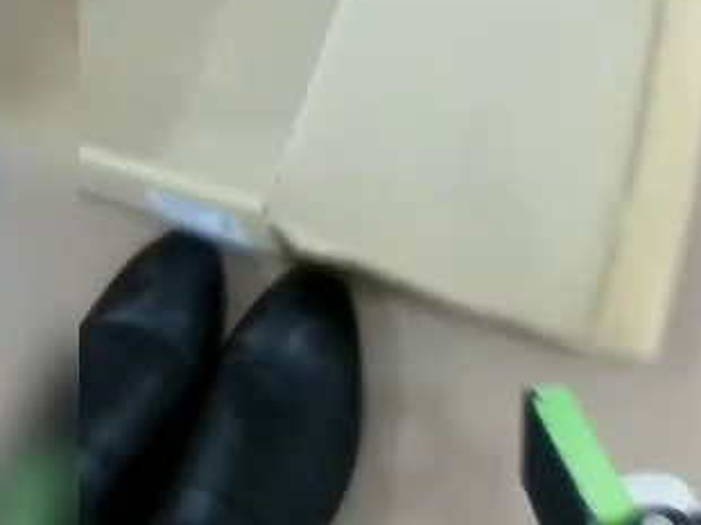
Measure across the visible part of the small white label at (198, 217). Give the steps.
Actual span ~ 5.2 cm
Edge pixels: (150, 201), (242, 232)
Span in the image = sqrt((242 - 150)**2 + (232 - 201)**2) = 97 px
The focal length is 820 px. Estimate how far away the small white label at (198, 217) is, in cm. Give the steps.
Distance = focal length * actual span / span in the image = 820 * 5.2 / 97 = 44.0 cm
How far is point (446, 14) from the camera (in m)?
0.407
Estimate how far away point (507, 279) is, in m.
0.411
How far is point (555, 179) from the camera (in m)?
0.429
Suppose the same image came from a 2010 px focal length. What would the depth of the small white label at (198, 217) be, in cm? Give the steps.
Distance = focal length * actual span / span in the image = 2010 * 5.2 / 97 = 107.8 cm
